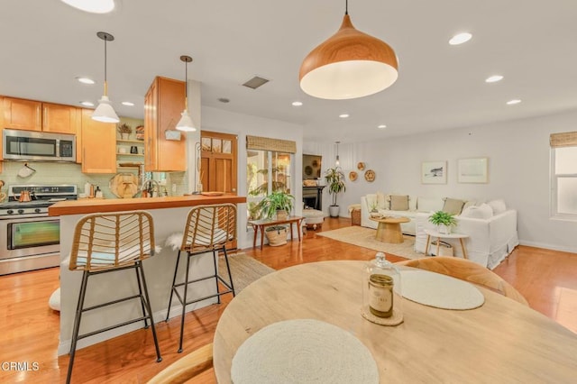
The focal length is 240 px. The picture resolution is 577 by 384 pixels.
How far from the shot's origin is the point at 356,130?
5895 millimetres

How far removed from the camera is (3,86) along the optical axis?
3.06m

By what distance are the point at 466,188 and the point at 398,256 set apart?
2889 mm

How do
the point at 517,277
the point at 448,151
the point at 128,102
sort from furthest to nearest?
the point at 448,151
the point at 128,102
the point at 517,277

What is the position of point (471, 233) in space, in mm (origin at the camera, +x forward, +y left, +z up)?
(3488, -2657, -594)

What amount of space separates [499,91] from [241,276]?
4269mm

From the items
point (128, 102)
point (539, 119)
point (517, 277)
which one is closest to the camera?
point (517, 277)

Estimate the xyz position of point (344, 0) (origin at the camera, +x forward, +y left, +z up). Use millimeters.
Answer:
(1619, -379, 1288)

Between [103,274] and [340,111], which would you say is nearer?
[103,274]

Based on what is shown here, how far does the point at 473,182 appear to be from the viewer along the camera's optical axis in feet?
17.5

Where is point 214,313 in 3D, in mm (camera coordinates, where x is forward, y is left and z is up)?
(2297, 709, -1156)

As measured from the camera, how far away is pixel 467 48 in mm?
2221

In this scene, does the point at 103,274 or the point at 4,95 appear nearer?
the point at 103,274

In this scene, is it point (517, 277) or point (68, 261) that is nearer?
point (68, 261)

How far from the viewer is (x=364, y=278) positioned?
979mm

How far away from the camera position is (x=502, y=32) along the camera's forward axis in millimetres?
1983

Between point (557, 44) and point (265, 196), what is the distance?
4208 mm

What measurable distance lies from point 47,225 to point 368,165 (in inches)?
283

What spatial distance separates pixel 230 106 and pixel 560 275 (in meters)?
5.26

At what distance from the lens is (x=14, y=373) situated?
158 centimetres

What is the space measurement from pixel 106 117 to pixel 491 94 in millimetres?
4716

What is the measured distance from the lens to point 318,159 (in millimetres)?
8055

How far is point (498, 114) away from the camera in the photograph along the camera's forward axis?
444 cm
